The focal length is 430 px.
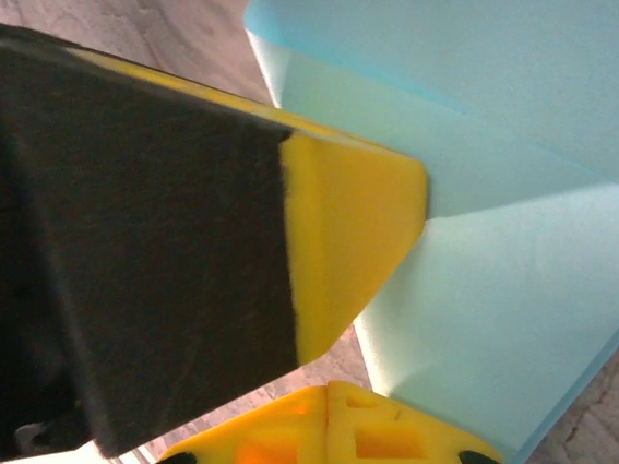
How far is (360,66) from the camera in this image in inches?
3.51

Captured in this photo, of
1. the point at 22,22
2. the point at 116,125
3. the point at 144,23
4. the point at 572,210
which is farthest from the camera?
the point at 22,22

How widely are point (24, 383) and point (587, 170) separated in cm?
9.6

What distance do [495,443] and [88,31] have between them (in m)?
0.18

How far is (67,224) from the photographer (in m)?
0.05

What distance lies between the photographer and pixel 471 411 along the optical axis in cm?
9.0

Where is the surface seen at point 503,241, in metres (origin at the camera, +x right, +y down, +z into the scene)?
(0.036, 0.002, 0.078)

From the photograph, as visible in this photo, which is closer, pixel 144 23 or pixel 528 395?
pixel 528 395

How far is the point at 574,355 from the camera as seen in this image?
0.244ft

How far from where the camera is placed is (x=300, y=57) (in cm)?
9.8

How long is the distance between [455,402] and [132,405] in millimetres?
67

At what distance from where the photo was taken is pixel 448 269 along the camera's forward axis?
0.285ft

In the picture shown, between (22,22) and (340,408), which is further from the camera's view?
(22,22)

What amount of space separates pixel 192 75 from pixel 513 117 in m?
0.09

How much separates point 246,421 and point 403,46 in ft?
0.25

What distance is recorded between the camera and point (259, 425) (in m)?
0.07

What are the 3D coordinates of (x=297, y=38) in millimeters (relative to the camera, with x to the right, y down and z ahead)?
(-3, -44, 98)

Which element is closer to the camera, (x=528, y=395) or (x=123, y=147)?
(x=123, y=147)

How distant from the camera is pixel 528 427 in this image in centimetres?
8.3

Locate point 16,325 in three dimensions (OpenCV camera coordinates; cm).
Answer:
(-4.2, 1.4, 6.2)

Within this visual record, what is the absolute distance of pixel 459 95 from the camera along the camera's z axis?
78 mm

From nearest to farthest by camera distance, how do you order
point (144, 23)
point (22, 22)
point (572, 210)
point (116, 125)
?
point (116, 125), point (572, 210), point (144, 23), point (22, 22)

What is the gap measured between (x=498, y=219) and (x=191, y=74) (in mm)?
93
